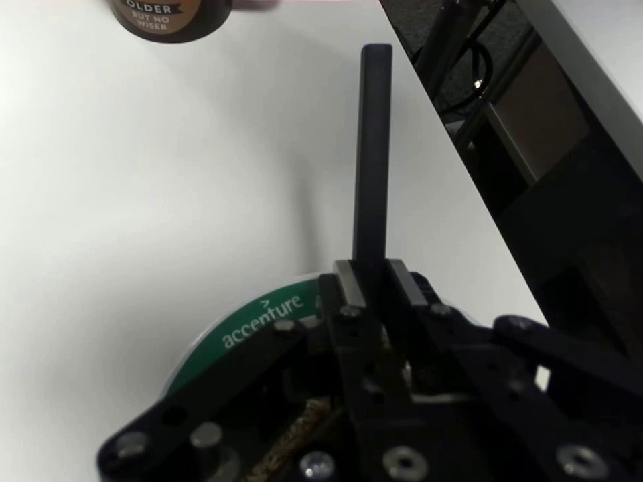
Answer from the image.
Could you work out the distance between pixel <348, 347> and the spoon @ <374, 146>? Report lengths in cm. I'd say 8.8cm.
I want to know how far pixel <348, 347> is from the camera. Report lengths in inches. Around 4.2in.
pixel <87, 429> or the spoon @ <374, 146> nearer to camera Closer: the spoon @ <374, 146>
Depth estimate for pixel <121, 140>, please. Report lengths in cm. About 27.2cm.
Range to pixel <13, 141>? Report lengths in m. 0.262m from the camera.
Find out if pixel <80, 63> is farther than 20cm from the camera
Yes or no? Yes.
